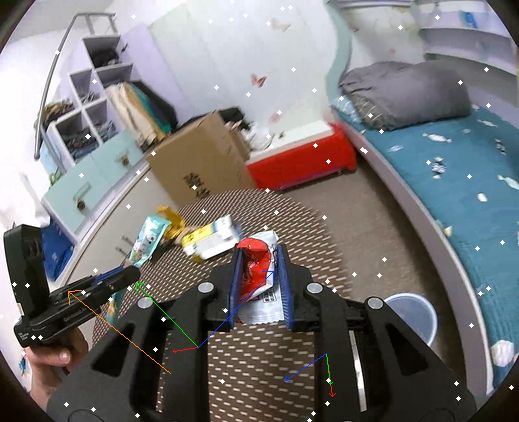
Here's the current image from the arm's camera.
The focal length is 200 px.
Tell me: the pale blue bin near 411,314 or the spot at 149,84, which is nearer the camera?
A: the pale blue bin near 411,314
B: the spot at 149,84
A
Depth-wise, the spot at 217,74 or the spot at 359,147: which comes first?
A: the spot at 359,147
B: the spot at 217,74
A
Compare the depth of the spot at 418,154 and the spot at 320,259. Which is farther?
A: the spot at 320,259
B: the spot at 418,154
B
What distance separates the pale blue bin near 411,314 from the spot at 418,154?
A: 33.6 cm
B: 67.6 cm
B
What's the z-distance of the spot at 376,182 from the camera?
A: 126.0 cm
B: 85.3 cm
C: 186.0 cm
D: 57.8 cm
A
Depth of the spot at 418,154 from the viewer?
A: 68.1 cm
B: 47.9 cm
A
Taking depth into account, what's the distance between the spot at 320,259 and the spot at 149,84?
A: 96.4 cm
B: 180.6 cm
B
